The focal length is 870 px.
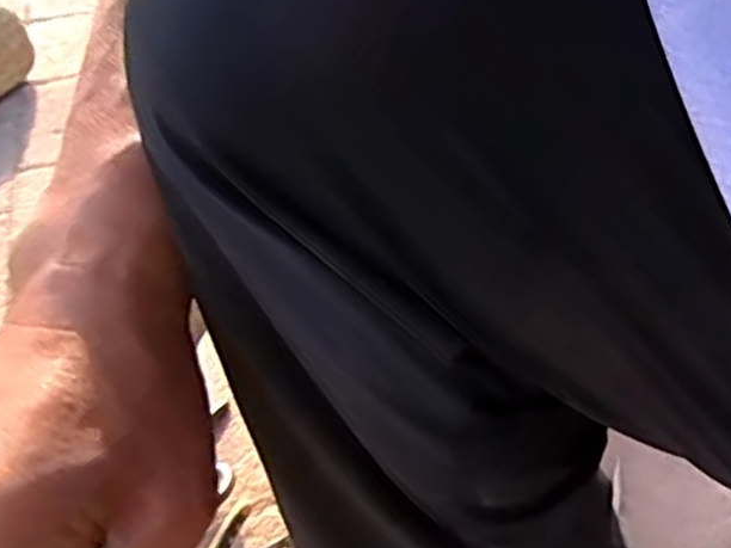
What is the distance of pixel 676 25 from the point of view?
0.186 m

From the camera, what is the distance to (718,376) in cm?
24.8

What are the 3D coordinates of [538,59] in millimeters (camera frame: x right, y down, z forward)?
(43, -53, 210)

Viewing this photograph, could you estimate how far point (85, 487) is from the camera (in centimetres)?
24.9

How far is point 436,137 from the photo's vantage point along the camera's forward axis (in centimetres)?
21.2

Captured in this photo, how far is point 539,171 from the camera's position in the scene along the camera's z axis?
217 millimetres

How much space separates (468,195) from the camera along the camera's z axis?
217 millimetres

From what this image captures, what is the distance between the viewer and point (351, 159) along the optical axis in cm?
21.0

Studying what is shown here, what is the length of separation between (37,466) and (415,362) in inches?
4.04

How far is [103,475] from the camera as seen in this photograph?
0.825ft

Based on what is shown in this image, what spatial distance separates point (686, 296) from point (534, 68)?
0.076 m

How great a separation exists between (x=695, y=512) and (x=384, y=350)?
476 mm

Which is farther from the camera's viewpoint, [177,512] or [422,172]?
[177,512]

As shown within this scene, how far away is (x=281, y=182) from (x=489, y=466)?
130 millimetres

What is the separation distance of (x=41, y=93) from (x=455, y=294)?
1033 millimetres

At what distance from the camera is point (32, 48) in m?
1.150

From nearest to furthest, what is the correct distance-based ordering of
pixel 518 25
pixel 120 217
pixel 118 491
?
1. pixel 518 25
2. pixel 118 491
3. pixel 120 217

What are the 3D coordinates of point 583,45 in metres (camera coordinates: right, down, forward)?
(0.054, -0.057, 0.209)

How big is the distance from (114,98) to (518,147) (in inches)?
5.99

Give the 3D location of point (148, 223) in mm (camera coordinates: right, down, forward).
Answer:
(-68, -17, 288)

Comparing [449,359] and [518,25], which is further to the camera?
[449,359]

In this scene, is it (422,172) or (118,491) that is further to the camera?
(118,491)

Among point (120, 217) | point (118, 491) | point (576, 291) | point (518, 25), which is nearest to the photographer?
point (518, 25)
